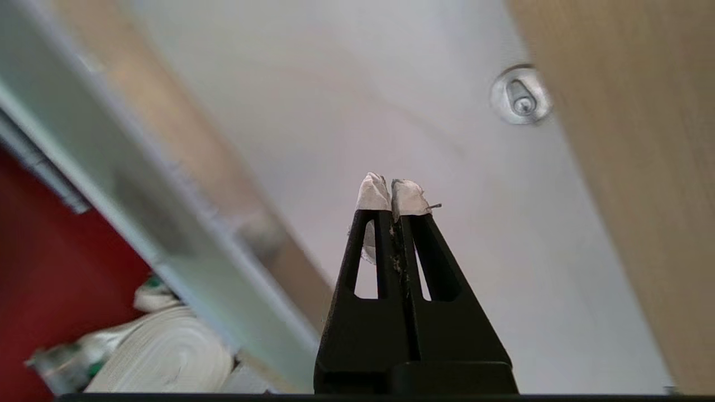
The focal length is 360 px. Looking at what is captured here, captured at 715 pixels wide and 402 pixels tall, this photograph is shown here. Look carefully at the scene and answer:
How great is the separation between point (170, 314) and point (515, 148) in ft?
2.110

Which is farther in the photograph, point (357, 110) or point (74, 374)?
point (74, 374)

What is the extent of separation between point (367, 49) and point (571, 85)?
194mm

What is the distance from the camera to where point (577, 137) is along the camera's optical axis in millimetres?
331

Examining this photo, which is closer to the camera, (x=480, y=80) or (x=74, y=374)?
(x=480, y=80)

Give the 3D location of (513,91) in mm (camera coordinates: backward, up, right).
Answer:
(-334, 103, 144)

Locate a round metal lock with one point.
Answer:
(521, 95)

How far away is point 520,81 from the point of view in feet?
1.076

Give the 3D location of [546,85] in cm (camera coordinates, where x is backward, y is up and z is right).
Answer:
(-32.1, 10.5, 16.9)

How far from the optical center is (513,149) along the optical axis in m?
0.360

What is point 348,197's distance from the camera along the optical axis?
466 mm

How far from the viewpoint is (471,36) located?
326mm

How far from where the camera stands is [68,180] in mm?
618

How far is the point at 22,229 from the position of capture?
2.042ft

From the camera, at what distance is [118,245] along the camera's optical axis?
2.380ft

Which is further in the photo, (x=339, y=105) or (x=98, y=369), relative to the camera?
(x=98, y=369)

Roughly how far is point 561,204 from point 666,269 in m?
0.122

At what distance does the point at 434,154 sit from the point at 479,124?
5.7cm
